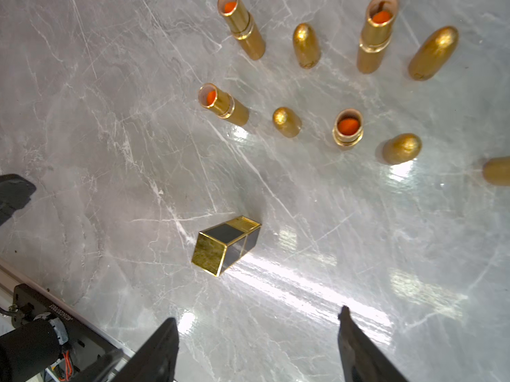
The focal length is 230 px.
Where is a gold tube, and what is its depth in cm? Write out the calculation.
Location: (432, 56)
Opposite edges: (423, 44), (445, 62)
Span in the image = sqrt((445 - 423)^2 + (62 - 44)^2) = 28 px
Actual span: about 1.8 cm
Distance from the camera = focal length * actual span / span in the image = 230 * 1.8 / 28 = 14.8 cm
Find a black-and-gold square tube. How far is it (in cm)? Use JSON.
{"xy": [228, 240], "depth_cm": 16.1}
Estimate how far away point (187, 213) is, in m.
0.249
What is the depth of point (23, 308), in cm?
34.3
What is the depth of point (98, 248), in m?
0.298
